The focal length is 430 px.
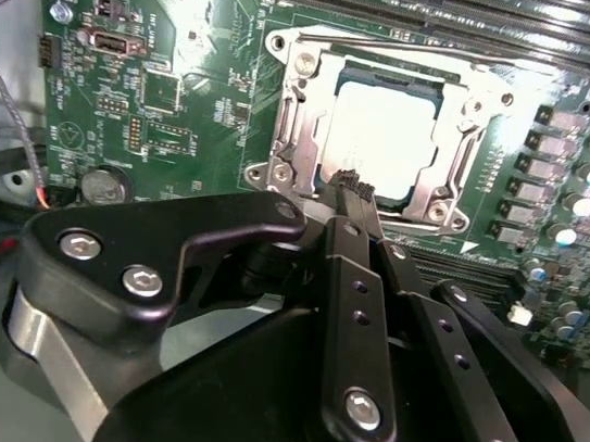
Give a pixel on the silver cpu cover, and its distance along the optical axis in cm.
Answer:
(301, 115), 17.5 cm

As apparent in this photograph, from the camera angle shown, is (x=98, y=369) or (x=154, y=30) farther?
(x=154, y=30)

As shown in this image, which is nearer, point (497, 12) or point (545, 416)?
point (545, 416)

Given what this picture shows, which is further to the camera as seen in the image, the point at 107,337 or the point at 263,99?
the point at 263,99

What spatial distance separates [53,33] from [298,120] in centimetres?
10.6

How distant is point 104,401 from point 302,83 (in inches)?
5.48

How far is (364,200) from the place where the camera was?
152mm

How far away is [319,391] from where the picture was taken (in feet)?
0.21

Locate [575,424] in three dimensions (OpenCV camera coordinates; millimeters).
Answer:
(57, 41, 84)

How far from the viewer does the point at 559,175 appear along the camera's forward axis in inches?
6.98

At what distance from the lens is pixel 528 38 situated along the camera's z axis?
15.7 cm

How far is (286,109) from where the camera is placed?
0.571 feet

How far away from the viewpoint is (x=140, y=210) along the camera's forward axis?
0.09 meters

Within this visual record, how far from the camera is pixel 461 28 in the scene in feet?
0.52

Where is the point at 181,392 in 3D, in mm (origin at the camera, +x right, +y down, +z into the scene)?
(-16, 25, 63)

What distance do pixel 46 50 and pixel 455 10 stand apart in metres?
0.16

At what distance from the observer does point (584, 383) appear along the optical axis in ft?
0.68

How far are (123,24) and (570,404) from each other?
0.638 feet
